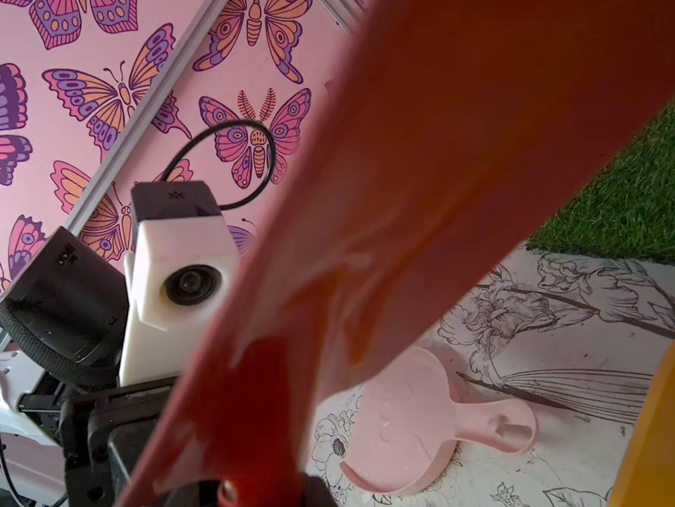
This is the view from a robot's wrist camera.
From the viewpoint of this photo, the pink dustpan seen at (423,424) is 40.3 cm away.
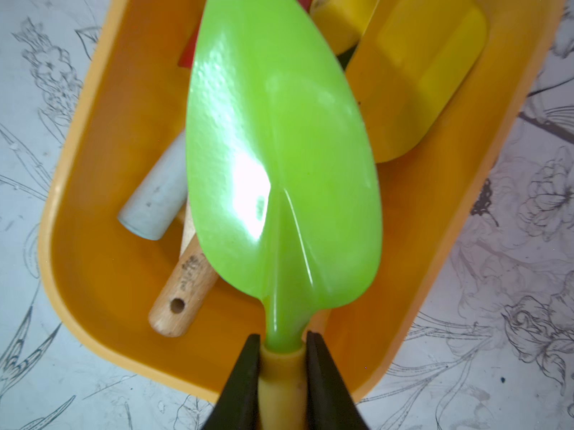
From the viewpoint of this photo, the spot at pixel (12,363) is 17.3 cm away.
